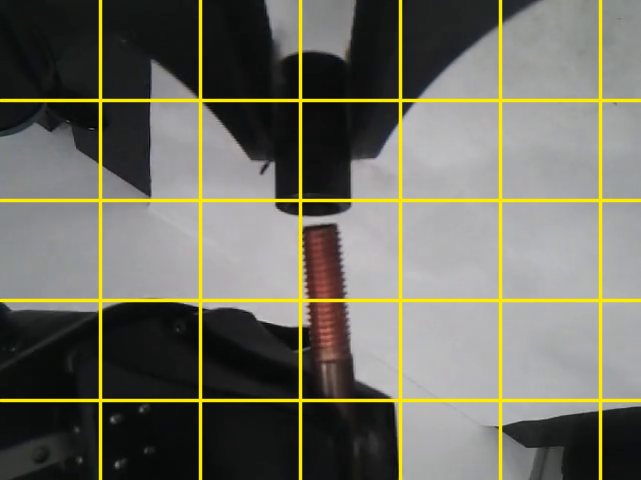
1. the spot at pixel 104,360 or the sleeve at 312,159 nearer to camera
It's the sleeve at 312,159.
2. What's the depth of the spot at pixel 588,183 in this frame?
34.7 cm or so.
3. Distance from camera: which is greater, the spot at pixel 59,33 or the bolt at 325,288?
The spot at pixel 59,33.
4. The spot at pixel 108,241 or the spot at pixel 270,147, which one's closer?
That would be the spot at pixel 270,147.
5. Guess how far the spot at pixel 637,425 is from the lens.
53.5 cm, roughly.
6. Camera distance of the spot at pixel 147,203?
It's roughly 66.4 cm from the lens.
